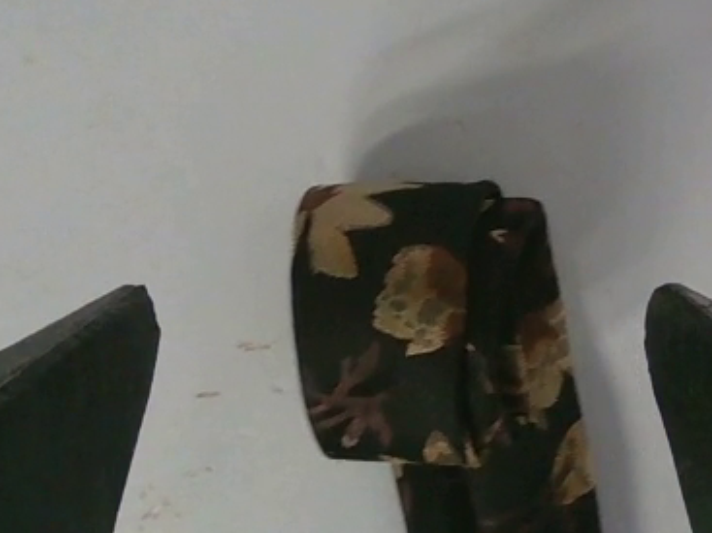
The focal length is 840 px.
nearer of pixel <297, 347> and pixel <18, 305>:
Pixel <297, 347>.
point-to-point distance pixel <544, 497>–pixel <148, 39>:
146 mm.
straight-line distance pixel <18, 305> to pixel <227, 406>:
59 mm.
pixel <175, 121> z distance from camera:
200 mm.
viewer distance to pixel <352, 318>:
170 mm.
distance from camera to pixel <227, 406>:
224 mm.
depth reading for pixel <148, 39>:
194 mm.
